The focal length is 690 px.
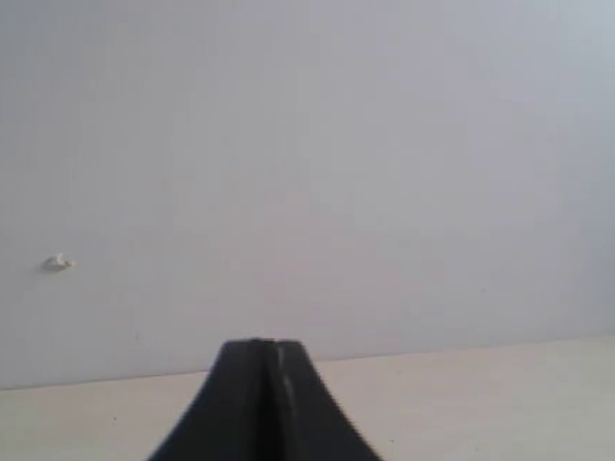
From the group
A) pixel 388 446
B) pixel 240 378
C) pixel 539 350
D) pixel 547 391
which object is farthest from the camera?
pixel 539 350

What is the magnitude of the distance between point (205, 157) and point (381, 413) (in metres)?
0.29

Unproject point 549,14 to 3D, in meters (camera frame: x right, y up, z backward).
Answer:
(0.253, 0.227, -0.745)

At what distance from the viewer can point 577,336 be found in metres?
0.92

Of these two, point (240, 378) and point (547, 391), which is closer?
point (240, 378)

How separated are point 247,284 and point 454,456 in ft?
0.82

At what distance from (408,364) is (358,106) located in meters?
0.30

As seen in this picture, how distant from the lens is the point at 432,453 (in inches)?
24.33

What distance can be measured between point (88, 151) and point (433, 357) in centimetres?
46.0

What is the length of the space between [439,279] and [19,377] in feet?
1.50

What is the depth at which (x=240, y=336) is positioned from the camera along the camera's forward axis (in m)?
0.72

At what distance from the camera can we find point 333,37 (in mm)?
658

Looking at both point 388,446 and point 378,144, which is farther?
point 378,144

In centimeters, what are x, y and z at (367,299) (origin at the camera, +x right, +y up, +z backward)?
(6.6, -7.6, -77.4)

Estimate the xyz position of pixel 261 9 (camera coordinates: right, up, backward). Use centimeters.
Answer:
(-4.1, 20.1, -62.1)

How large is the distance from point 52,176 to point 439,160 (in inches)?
15.60

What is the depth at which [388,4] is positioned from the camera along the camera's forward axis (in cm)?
67.0

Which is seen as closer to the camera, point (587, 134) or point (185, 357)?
point (185, 357)

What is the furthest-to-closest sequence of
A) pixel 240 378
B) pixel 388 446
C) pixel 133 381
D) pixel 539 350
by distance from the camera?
pixel 539 350
pixel 133 381
pixel 388 446
pixel 240 378

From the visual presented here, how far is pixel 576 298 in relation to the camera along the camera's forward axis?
899 millimetres

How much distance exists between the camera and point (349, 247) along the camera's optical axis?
0.74 metres

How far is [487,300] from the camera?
84.4 centimetres

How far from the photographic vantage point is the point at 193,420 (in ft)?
0.29
